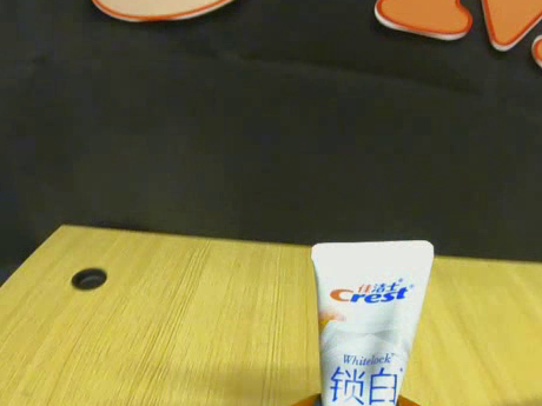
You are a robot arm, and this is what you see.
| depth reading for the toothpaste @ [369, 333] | 111 millimeters |
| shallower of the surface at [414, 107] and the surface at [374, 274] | the surface at [374, 274] |
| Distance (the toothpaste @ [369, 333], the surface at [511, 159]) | 583 millimeters |
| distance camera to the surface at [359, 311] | 112 millimeters |
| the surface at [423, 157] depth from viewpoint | 588 millimeters |
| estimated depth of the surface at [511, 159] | 539 millimeters |
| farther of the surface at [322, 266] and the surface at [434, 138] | the surface at [434, 138] |
